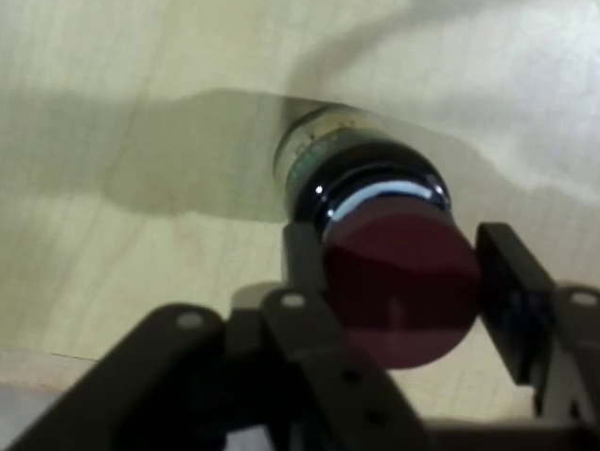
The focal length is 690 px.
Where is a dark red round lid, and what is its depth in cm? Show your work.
Position in the image: (404, 275)
Opposite edges: (361, 204), (443, 354)
Span in the image = sqrt((443 - 361)**2 + (354 - 204)**2) = 171 px
Actual span ~ 4.1 cm
Distance = focal length * actual span / span in the image = 690 * 4.1 / 171 = 16.5 cm
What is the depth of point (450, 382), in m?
0.292
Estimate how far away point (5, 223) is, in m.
0.256
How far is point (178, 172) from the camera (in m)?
0.256
